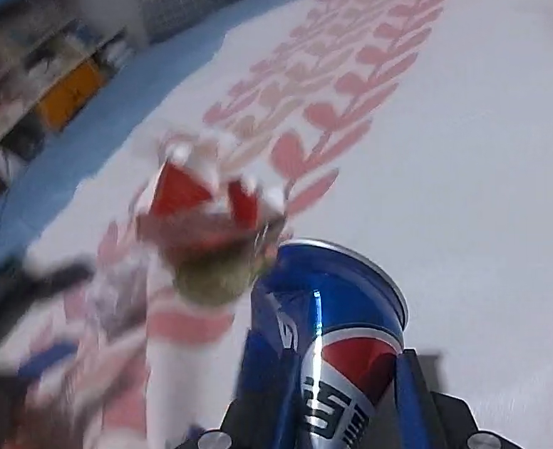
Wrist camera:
1. Depth reading at the crushed cola can?
0.110 m.
2. I'm trying to tell which is farther from the camera, point (398, 101) or point (165, 54).
Point (165, 54).
3. Which sits further from the lens, point (196, 138) or point (114, 141)?
Point (114, 141).
